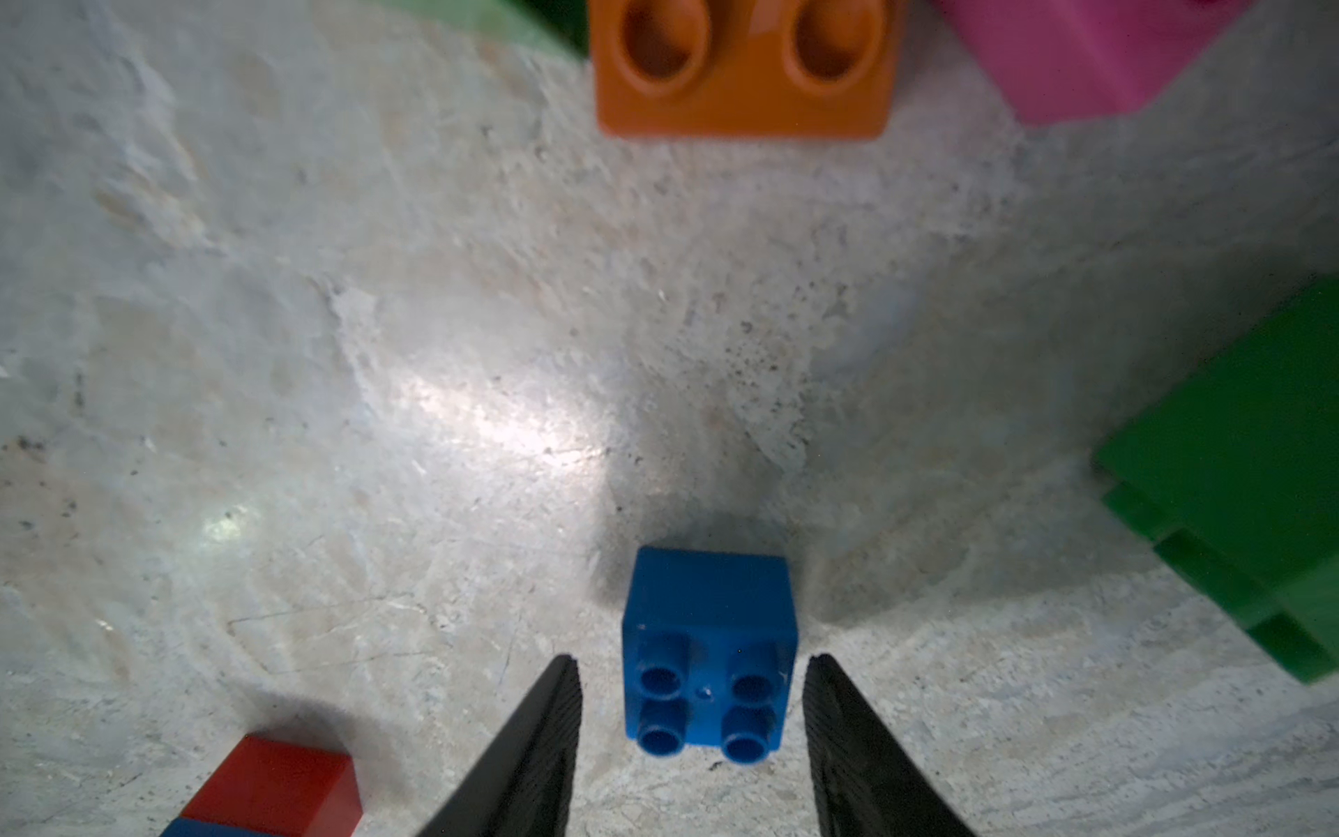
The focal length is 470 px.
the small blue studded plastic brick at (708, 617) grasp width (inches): 1.3
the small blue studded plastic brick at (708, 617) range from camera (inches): 3.4
